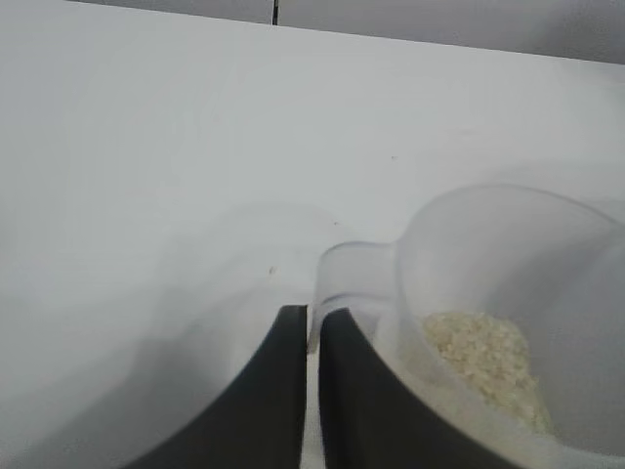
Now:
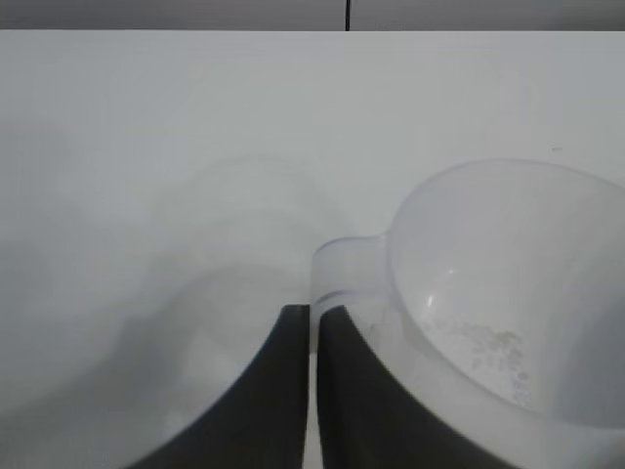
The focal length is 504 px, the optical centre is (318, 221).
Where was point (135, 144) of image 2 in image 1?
[32, 97]
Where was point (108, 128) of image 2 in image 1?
[5, 81]
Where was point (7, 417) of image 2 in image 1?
out of view
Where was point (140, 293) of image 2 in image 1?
[4, 234]
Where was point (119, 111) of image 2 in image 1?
[21, 69]
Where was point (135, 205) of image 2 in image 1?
[19, 151]
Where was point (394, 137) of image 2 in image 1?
[316, 115]
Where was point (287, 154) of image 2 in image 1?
[202, 120]
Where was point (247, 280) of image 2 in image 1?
[138, 229]
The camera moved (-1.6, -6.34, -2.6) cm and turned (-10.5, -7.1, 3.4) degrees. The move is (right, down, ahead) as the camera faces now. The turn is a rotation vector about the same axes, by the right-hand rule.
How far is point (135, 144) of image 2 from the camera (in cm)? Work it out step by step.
In image 1: (32, 97)
Lens distortion: small
Corrected for the turn = (32, 97) rotated by (10.5, 7.1, -3.4) degrees = (86, 20)
Parallax in y = 20 - 144 = -124 px
Pixels from centre = 20 - 221 = -201 px
Depth = (focal length * move down - pixels from centre * move ahead) / parallax = (504 * (-6.34) - (-201) * (-2.6)) / (-124) = (-3195.36 - 522.6) / (-124) = -3717.96 / (-124) = 30.0 cm
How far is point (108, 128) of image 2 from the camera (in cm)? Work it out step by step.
In image 1: (5, 81)
Lens distortion: small
Corrected for the turn = (5, 81) rotated by (10.5, 7.1, -3.4) degrees = (59, 6)
Parallax in y = 6 - 128 = -122 px
Pixels from centre = 6 - 221 = -215 px
Depth = (focal length * move down - pixels from centre * move ahead) / parallax = (504 * (-6.34) - (-215) * (-2.6)) / (-122) = (-3195.36 - 559) / (-122) = -3754.36 / (-122) = 30.8 cm
